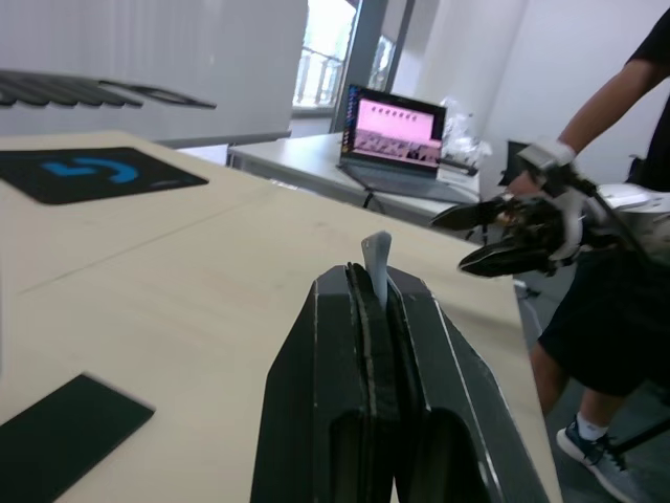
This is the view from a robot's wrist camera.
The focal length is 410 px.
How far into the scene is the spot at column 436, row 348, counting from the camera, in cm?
6.4 cm
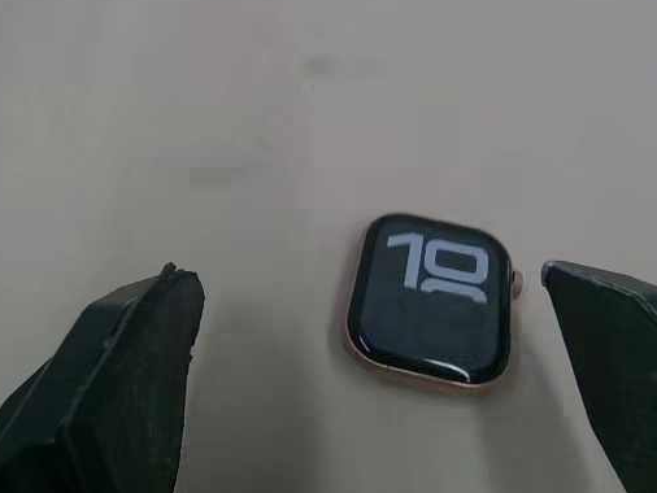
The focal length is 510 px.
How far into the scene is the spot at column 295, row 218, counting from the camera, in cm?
12.4 cm
